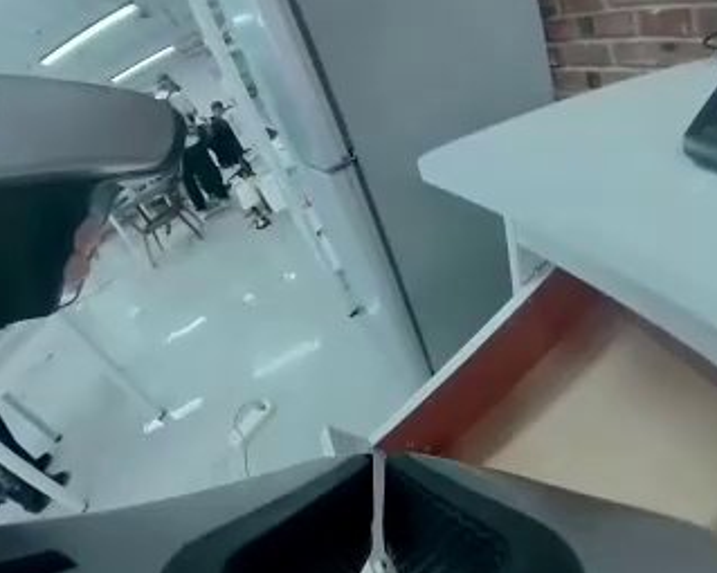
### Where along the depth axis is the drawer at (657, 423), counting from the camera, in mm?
Estimated at 215 millimetres.

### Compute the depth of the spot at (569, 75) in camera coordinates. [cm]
The camera is 59.2 centimetres from the spot at (569, 75).

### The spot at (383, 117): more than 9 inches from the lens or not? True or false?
True

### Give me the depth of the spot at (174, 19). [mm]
The spot at (174, 19) sits about 3176 millimetres away.

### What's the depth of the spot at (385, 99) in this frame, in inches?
About 20.2 inches from the camera.

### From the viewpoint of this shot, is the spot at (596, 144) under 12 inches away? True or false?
True

